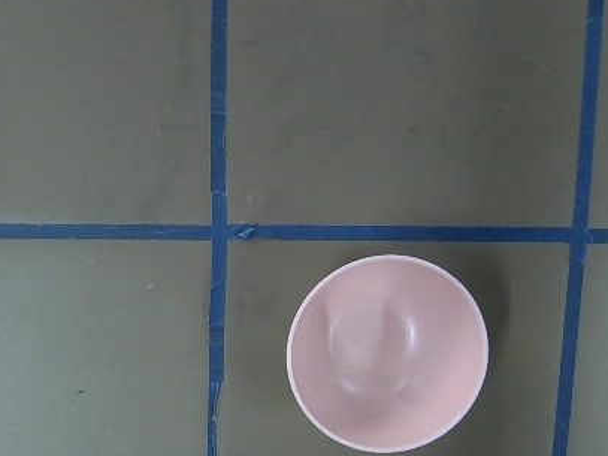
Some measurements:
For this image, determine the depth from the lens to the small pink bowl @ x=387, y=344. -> Maybe 45.8 cm.
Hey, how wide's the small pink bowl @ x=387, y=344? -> That'd be about 11.7 cm.
